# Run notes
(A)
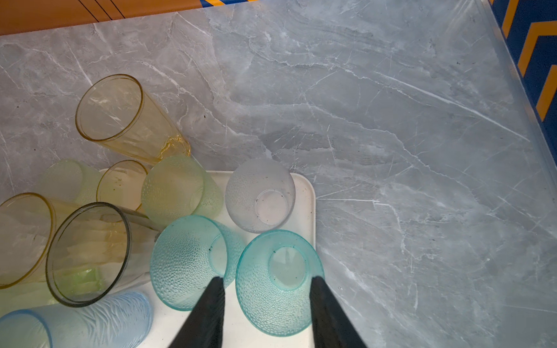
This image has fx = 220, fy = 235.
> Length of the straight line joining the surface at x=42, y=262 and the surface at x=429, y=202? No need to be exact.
roughly 17 inches
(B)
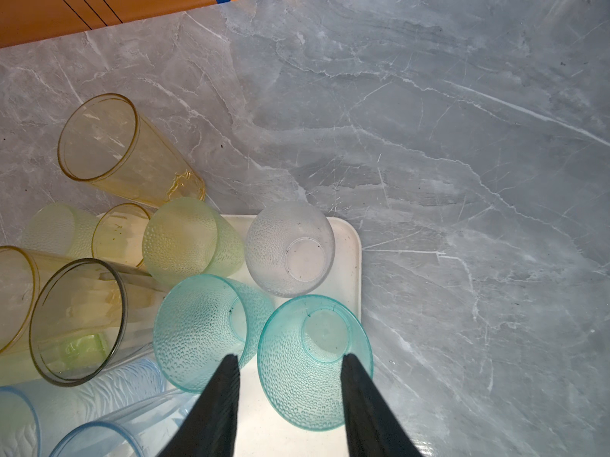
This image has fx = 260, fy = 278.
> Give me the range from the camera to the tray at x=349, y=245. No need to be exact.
roughly 12 inches
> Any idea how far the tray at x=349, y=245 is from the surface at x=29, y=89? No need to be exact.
roughly 26 inches
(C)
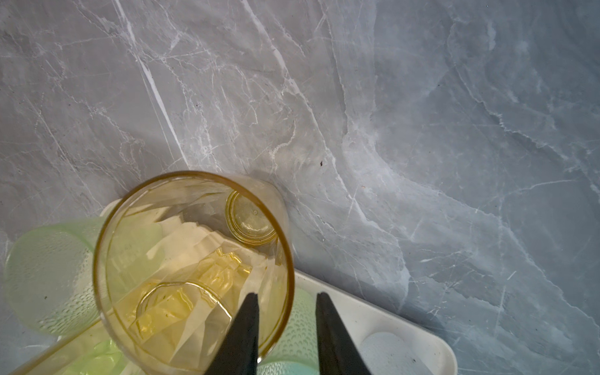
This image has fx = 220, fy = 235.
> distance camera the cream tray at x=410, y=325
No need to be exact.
roughly 9 inches
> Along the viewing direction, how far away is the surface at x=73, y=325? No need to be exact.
roughly 6 inches
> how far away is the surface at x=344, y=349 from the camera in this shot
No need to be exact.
roughly 3 inches
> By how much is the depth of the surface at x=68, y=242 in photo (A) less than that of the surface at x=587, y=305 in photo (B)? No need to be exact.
2 inches
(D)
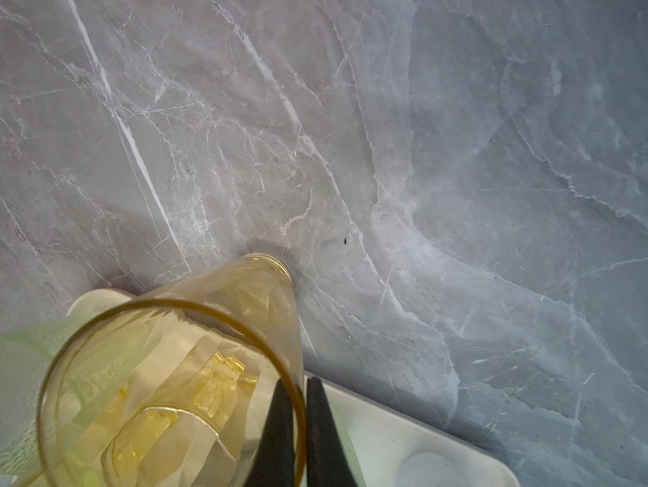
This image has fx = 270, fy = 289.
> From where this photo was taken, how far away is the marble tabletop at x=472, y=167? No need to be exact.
roughly 9 inches
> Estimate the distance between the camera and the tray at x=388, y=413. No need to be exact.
roughly 9 inches
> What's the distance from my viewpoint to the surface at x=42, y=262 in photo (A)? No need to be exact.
roughly 8 inches
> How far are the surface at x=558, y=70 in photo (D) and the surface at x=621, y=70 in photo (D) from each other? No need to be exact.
roughly 2 inches
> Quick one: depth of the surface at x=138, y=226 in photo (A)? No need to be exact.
roughly 8 inches
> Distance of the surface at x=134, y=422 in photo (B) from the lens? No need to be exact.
roughly 7 inches
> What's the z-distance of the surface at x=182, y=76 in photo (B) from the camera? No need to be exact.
roughly 16 inches
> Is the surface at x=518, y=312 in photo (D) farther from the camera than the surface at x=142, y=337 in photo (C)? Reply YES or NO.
YES
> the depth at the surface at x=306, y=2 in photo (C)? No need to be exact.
roughly 8 inches
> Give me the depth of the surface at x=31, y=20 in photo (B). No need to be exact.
roughly 19 inches
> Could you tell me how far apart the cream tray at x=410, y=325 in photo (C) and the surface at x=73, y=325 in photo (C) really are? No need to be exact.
roughly 11 inches
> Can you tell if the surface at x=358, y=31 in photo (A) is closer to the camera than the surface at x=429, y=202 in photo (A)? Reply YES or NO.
NO
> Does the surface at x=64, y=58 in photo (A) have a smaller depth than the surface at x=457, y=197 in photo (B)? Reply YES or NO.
NO
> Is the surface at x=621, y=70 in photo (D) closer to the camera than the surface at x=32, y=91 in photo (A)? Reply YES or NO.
YES
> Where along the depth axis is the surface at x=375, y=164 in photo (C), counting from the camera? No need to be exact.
roughly 9 inches
